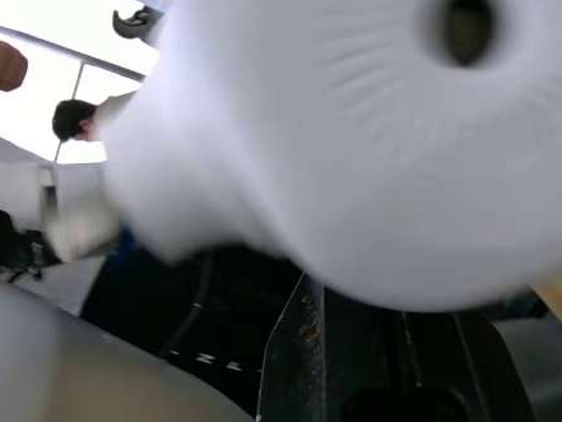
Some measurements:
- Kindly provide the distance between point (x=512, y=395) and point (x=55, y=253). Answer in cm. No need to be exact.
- 31 centimeters
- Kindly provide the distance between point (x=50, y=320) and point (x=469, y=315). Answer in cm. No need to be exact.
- 26 centimeters
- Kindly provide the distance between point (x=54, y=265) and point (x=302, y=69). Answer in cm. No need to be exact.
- 32 centimeters
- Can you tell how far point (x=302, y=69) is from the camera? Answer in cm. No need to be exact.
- 5 centimeters
